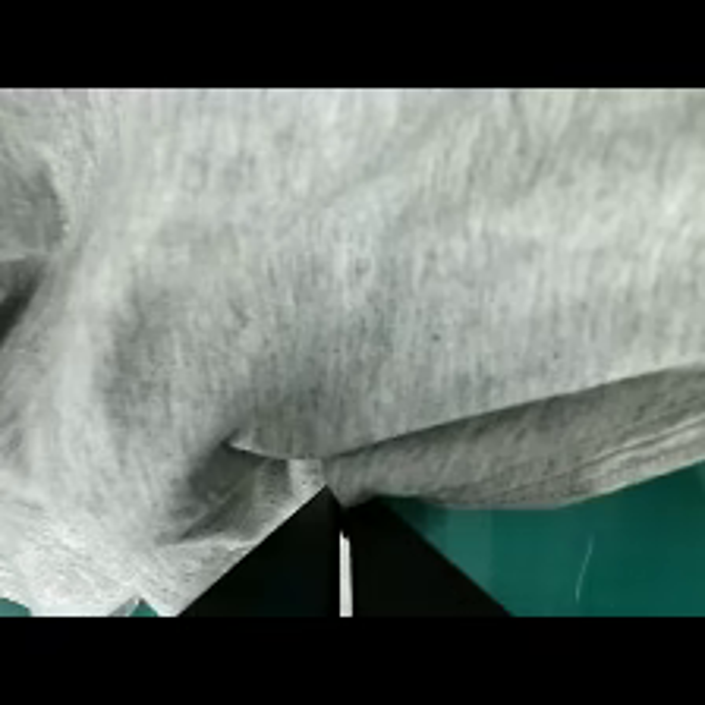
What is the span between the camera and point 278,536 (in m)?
0.14

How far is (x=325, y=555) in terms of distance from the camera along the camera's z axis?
0.13 metres

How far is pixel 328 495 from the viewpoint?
155 millimetres

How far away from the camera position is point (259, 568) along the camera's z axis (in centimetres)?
12.1

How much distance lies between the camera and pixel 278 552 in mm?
127

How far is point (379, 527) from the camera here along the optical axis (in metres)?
0.14

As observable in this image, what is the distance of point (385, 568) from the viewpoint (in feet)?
0.40

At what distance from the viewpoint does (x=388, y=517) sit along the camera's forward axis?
0.469 feet
